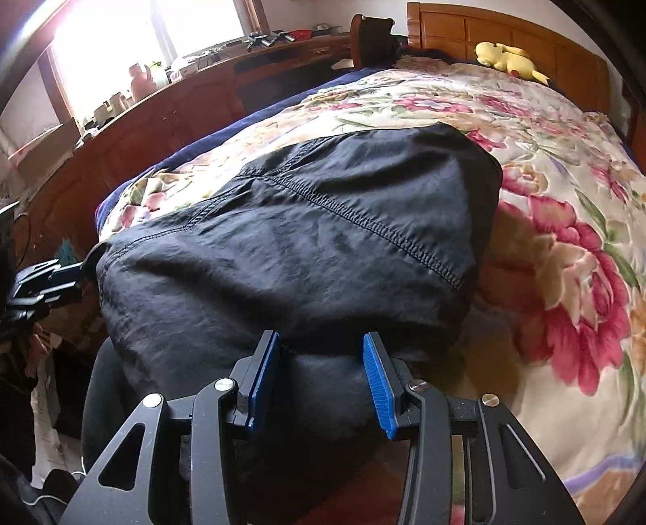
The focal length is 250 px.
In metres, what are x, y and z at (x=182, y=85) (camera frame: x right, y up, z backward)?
(-0.600, 0.820, -0.726)

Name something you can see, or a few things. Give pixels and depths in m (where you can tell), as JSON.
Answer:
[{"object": "long desk", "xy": [182, 105], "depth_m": 0.785}, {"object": "garment", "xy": [303, 242]}]

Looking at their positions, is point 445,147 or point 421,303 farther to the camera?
point 445,147

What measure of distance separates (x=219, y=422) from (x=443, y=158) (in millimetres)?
231

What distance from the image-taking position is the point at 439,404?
0.223 ft

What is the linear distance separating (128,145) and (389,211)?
1092 millimetres

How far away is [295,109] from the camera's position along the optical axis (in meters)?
0.646

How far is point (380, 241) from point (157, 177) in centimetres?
55.9

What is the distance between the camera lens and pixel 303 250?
0.169 m

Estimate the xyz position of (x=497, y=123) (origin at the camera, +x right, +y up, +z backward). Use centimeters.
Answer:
(46.4, 39.4, -44.4)

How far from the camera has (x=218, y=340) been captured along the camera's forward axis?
134 mm

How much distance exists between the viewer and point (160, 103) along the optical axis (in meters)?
0.700

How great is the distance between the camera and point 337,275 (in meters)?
0.153

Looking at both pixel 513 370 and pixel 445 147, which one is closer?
pixel 513 370

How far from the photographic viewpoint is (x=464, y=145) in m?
0.186

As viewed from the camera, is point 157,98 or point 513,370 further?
point 157,98

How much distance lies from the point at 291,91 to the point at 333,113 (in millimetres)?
947

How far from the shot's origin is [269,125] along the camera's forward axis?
586mm
